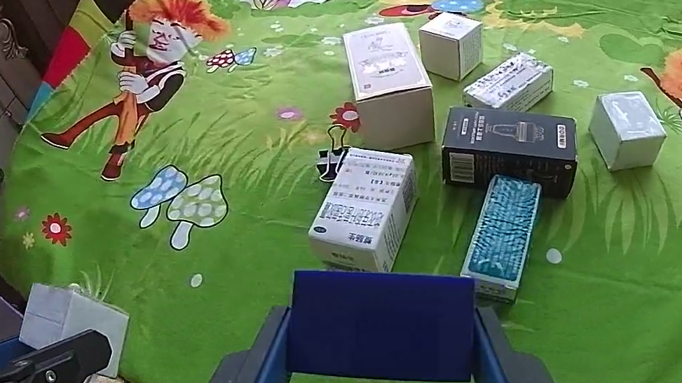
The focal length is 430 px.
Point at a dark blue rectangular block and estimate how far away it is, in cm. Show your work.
Pixel: (355, 325)
Edge pixels: (289, 321), (474, 330)
Span in pixels = √((474 − 289)² + (330 − 321)²) = 185 px
True span ≈ 4.7 cm
Depth = focal length × true span / span in pixels = 430 × 4.7 / 185 = 10.9 cm
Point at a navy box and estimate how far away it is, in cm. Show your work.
Pixel: (483, 141)
Edge pixels: (441, 143), (577, 159)
Span in pixels = √((577 − 441)² + (159 − 143)²) = 137 px
True span ≈ 8.3 cm
Depth = focal length × true span / span in pixels = 430 × 8.3 / 137 = 26.1 cm
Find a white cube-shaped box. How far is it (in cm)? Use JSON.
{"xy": [627, 132], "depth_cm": 25.0}
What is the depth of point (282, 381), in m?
0.097
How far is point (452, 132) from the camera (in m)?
0.261
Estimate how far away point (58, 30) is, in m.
0.550
